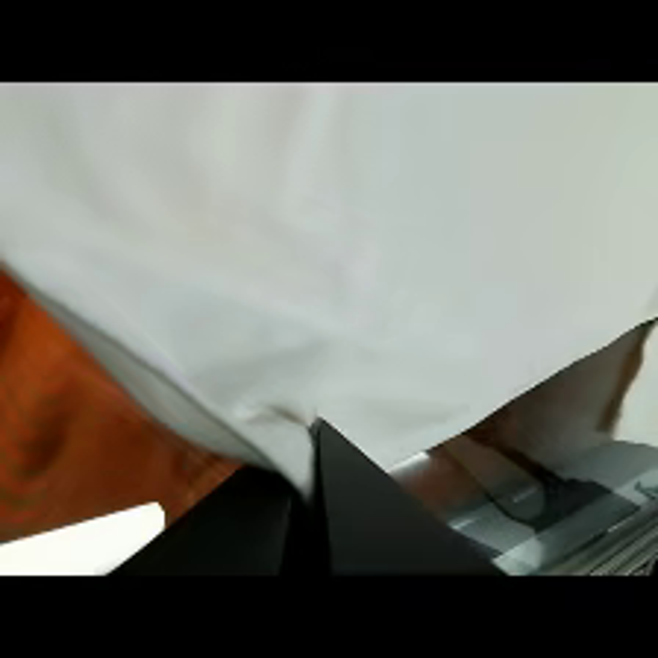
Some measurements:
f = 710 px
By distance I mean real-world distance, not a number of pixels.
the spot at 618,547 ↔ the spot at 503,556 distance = 23.5 cm
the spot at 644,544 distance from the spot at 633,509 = 8.6 cm
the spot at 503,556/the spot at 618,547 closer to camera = the spot at 503,556
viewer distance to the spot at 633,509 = 60.7 cm
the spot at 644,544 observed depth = 66.7 cm
